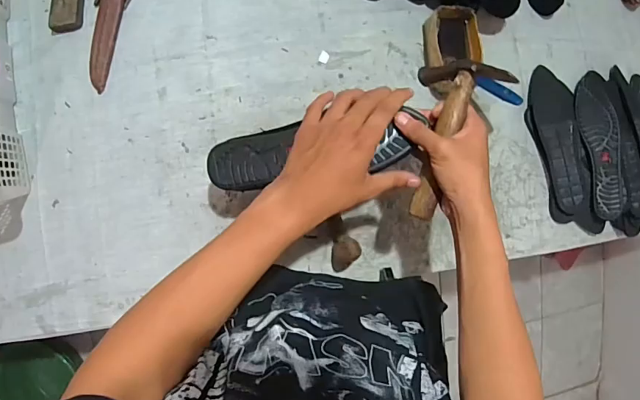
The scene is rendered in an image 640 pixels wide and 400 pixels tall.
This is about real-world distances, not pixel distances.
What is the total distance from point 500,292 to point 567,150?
1.308 ft

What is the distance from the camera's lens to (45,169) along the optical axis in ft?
2.06

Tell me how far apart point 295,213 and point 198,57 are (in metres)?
0.37

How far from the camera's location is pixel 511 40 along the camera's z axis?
68.5cm

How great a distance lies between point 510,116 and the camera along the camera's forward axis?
67.5 cm

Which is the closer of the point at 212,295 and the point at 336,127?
the point at 212,295

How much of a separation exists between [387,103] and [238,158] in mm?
176

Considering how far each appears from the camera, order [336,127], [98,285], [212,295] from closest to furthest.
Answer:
[212,295]
[336,127]
[98,285]

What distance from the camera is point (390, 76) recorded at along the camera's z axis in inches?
26.49

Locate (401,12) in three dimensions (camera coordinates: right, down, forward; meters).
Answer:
(0.127, -0.300, 0.669)

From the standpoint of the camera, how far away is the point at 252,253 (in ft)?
1.30

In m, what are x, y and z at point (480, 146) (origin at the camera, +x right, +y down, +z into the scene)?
(0.162, -0.057, 0.437)

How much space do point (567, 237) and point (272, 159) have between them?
52.8cm

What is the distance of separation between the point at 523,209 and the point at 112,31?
71.3 centimetres

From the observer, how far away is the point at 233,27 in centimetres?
64.7

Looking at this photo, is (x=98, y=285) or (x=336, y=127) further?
(x=98, y=285)

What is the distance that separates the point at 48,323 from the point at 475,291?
642 millimetres

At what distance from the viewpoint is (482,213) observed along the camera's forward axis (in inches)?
16.30

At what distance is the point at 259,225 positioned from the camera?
0.41 metres

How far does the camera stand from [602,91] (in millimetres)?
671

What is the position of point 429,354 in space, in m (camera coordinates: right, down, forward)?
(0.126, 0.175, 0.486)

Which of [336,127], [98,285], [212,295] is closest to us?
[212,295]
